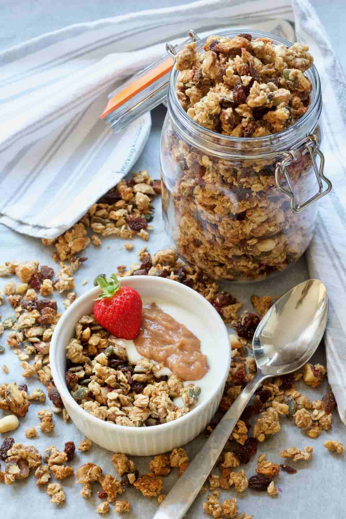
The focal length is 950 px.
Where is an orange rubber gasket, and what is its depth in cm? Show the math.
Position in the image: (137, 86)
Opposite edges: (99, 116), (173, 60)
Size in the image = √((173 - 99)² + (116 - 60)²) = 93 px
Actual size ≈ 6.1 cm
Depth = focal length · actual size / size in the image = 950 · 6.1 / 93 = 62.3 cm
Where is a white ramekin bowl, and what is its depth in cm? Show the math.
Position in the image: (153, 433)
Opposite edges: (107, 448), (188, 288)
Size in the image = √((188 - 107)² + (448 - 288)²) = 179 px
Actual size ≈ 10.5 cm
Depth = focal length · actual size / size in the image = 950 · 10.5 / 179 = 55.7 cm
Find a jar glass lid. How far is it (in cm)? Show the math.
Position in the image: (142, 89)
Opposite edges: (109, 123), (195, 34)
Size in the image = √((195 - 109)² + (123 - 34)²) = 124 px
Actual size ≈ 8.2 cm
Depth = focal length · actual size / size in the image = 950 · 8.2 / 124 = 62.8 cm
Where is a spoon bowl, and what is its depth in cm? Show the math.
Position in the image: (291, 329)
Opposite edges: (263, 374), (320, 281)
Size in the image = √((320 - 263)² + (374 - 281)²) = 109 px
Actual size ≈ 6.9 cm
Depth = focal length · actual size / size in the image = 950 · 6.9 / 109 = 60.1 cm
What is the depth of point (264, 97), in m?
0.535
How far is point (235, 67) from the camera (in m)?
0.549
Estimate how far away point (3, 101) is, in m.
0.711
